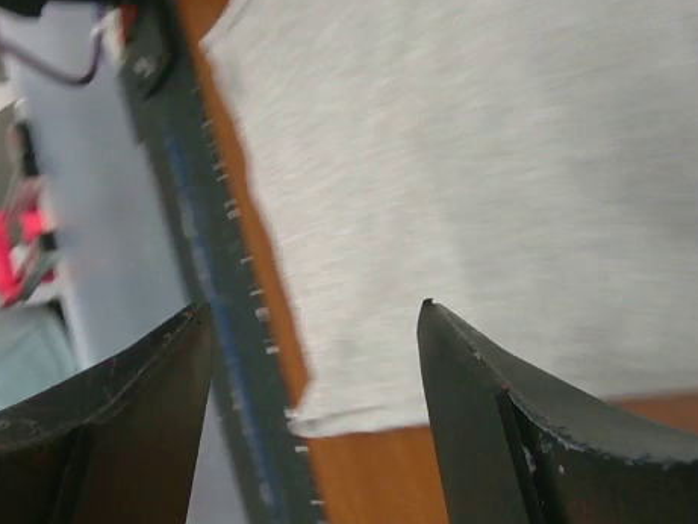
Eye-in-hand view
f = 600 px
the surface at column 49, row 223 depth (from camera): 83.4 cm.
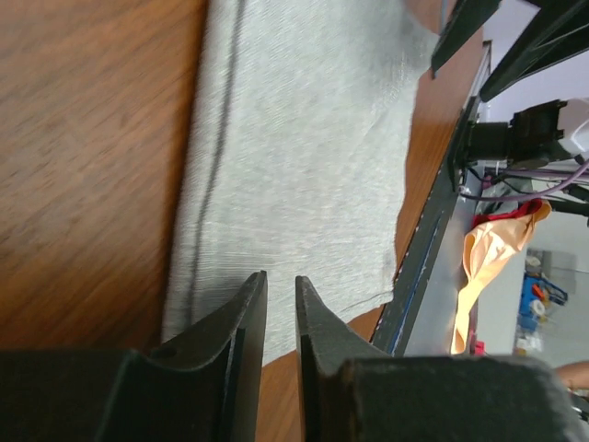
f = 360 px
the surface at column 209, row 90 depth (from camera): 13.9 cm.
